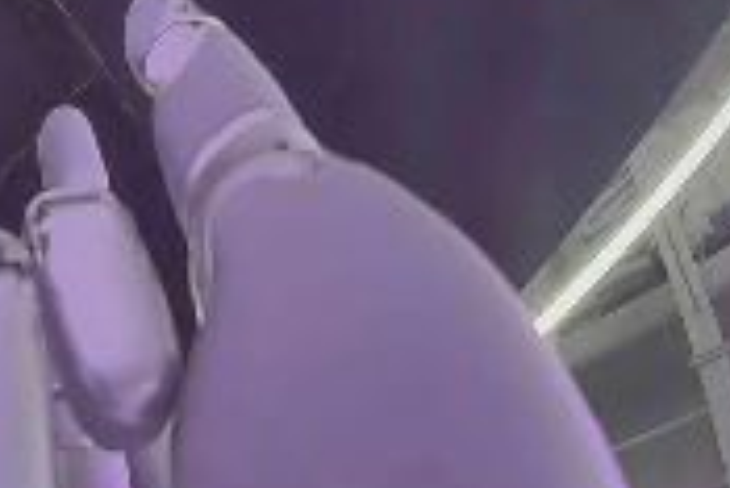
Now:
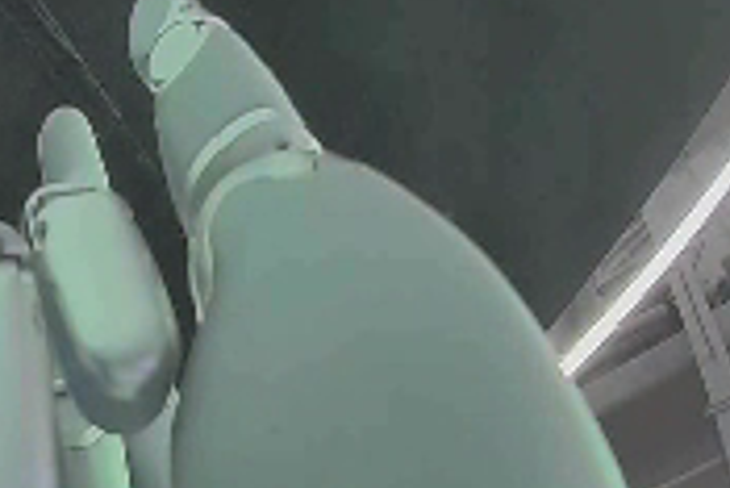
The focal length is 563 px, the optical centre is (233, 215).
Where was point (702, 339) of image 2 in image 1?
[686, 291]
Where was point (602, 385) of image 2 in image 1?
[586, 336]
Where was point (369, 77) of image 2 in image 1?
[352, 22]
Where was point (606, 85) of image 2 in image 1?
[592, 35]
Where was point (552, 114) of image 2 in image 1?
[537, 63]
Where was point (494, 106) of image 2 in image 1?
[478, 53]
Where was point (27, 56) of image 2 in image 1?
[7, 4]
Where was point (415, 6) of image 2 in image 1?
out of view
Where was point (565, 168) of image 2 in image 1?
[549, 117]
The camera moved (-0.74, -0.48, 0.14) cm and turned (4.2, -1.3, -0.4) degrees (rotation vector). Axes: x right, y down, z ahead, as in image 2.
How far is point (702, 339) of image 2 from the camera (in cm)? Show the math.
In image 1: (686, 291)
Lens distortion: too large to triangulate
Depth by eye: about 207.0 cm
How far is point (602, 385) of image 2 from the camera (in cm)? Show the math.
In image 1: (586, 336)
Lens distortion: too large to triangulate
Depth by eye: about 266.1 cm
